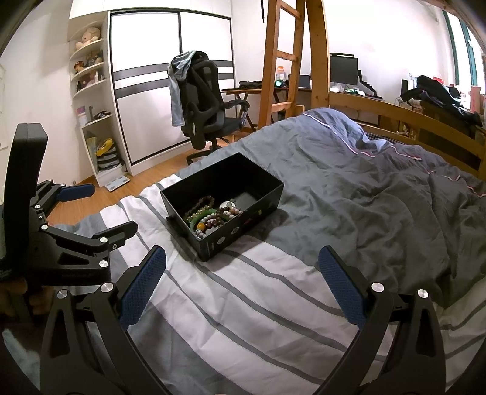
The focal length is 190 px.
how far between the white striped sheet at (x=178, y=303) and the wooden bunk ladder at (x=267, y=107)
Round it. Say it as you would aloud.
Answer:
seventy-eight centimetres
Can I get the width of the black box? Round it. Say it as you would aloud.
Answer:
nineteen centimetres
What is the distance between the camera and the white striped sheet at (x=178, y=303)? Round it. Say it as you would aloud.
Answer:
nineteen centimetres
